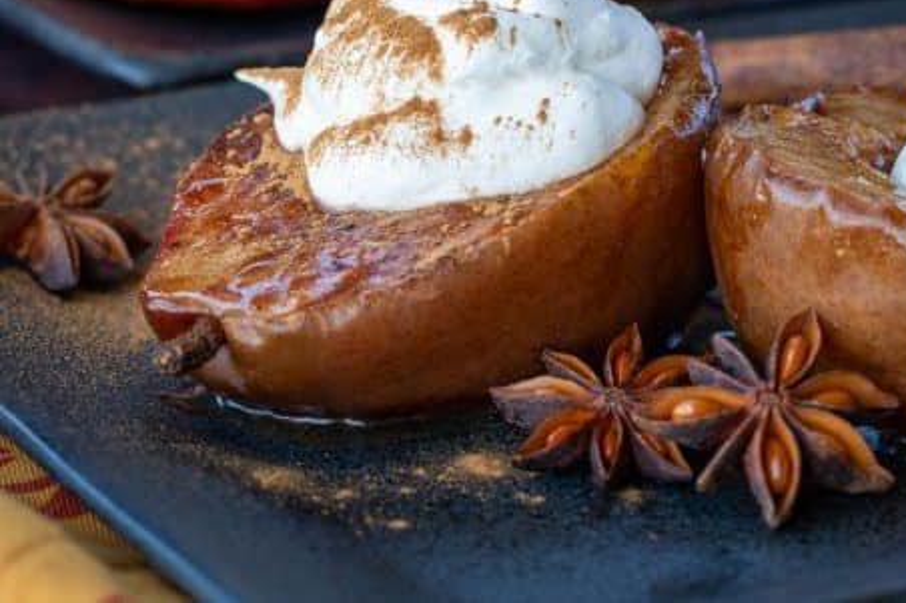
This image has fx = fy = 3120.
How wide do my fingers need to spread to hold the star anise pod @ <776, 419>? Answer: 1.2 inches
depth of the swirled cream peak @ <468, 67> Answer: 15.6 inches
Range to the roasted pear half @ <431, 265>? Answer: 15.2 inches
